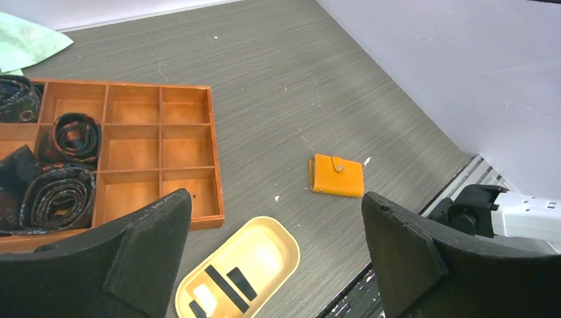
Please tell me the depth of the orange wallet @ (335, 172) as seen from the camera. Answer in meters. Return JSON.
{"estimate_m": 0.566}
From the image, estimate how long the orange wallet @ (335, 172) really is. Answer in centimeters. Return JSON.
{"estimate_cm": 11.2}
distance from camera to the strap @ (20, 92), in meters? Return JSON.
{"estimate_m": 0.406}
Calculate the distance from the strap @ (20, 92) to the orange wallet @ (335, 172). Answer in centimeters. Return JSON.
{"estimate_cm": 52.3}
